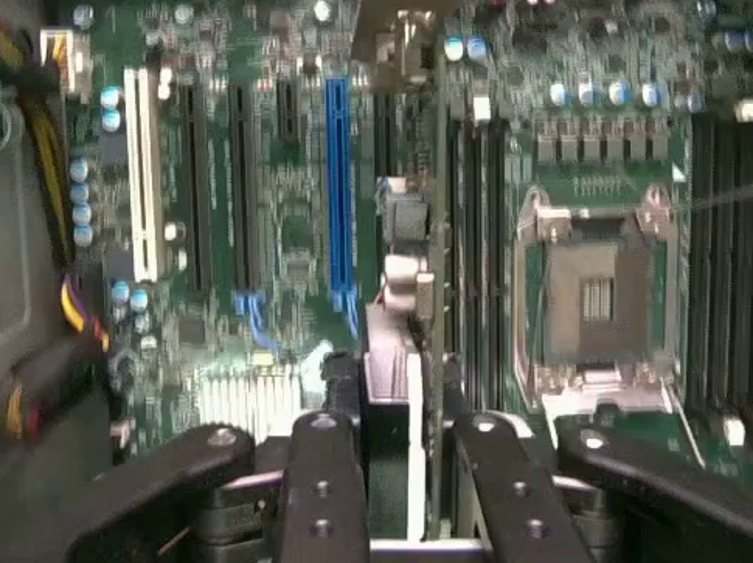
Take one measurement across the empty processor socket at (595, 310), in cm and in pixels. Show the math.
Physical size: about 8.8 cm
Endpoints: (595, 207), (595, 405)
Apparent size = 405 - 207 = 198 px
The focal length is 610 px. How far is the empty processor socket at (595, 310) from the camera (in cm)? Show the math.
Depth = focal length * physical size / apparent size = 610 * 8.8 / 198 = 27.1 cm
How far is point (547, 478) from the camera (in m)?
0.088
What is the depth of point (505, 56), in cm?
26.6
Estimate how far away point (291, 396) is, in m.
0.269
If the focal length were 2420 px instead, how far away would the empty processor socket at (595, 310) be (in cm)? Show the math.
Depth = focal length * physical size / apparent size = 2420 * 8.8 / 198 = 107.6 cm
